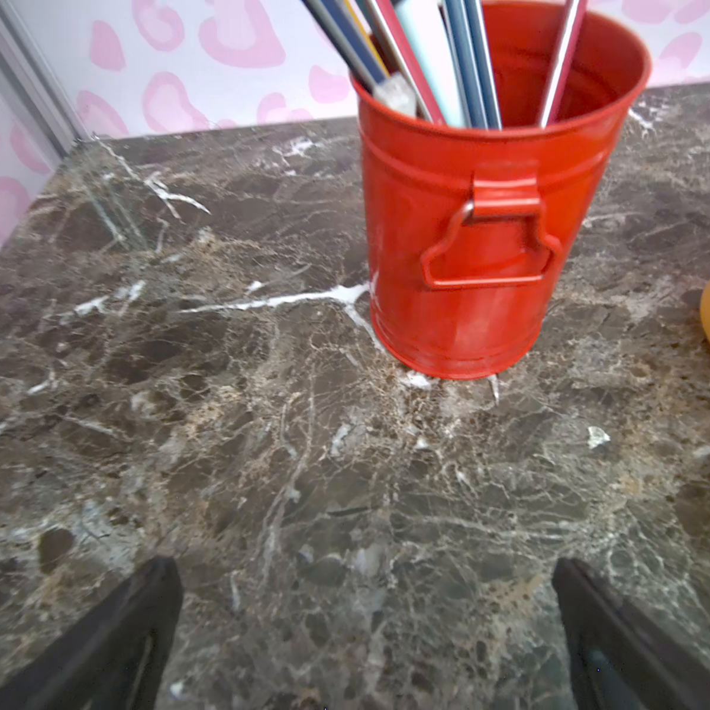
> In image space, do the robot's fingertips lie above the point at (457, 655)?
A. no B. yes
B
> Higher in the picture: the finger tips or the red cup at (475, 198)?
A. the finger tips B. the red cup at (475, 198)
B
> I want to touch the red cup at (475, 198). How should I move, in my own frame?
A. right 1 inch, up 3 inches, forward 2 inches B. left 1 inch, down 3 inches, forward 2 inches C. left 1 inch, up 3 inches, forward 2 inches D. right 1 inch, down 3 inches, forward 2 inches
A
